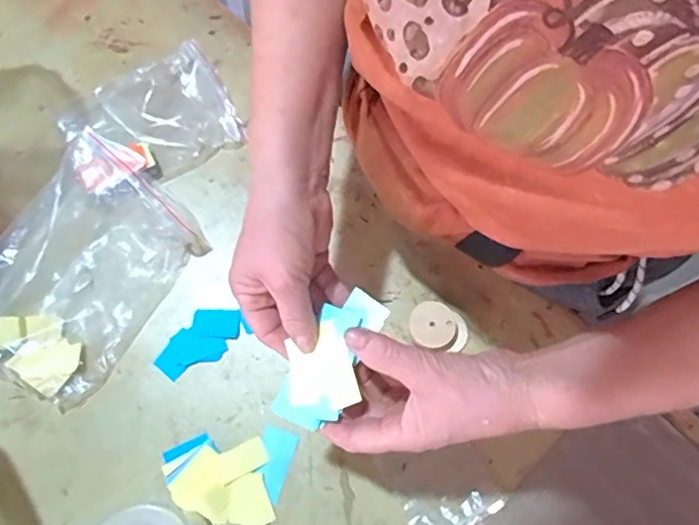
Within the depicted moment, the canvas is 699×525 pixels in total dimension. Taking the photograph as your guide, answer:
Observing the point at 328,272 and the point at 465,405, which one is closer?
the point at 465,405

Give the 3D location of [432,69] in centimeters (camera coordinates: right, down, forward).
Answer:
(3.8, -8.9, 26.0)

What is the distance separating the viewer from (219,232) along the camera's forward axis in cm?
56.1

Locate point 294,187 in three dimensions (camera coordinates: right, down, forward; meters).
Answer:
(-0.035, -0.048, 0.357)

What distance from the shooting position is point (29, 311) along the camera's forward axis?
0.515 meters

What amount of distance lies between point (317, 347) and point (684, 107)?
26.6 centimetres

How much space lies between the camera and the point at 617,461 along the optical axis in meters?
0.496

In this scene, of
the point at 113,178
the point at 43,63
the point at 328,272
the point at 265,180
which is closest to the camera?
the point at 265,180

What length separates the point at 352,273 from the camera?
0.553 metres

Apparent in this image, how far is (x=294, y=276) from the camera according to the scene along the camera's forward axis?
0.361 metres

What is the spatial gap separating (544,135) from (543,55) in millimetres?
36

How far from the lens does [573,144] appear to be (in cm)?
23.0

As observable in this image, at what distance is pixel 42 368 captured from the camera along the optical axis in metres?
0.496

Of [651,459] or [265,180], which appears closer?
[265,180]

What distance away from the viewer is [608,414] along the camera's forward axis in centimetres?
32.1

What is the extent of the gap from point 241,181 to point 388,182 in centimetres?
21.0

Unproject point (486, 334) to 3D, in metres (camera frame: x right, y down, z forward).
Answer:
(0.129, 0.068, 0.530)

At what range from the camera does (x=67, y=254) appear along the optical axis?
533 mm

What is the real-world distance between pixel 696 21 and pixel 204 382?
0.461 m

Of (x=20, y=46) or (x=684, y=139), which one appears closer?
(x=684, y=139)

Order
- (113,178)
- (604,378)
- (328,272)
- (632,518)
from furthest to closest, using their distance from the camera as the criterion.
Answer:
(113,178) → (632,518) → (328,272) → (604,378)

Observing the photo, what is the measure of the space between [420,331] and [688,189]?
1.071 ft

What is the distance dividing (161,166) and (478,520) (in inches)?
17.58
